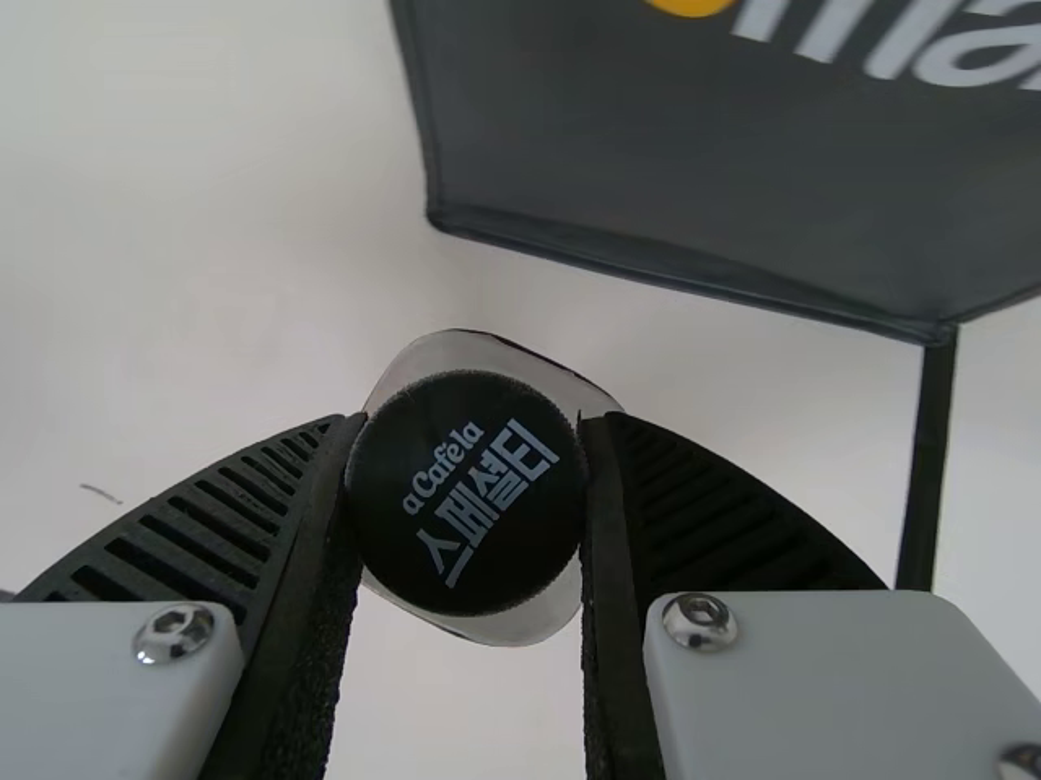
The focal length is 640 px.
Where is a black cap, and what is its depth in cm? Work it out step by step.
Location: (467, 467)
Endpoints: (466, 372), (466, 615)
Span in pixels = 615 - 372 = 243 px
Actual span: about 3.6 cm
Depth = focal length * actual span / span in pixels = 640 * 3.6 / 243 = 9.5 cm
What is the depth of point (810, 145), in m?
0.21
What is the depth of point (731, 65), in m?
0.19
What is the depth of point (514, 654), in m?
0.31
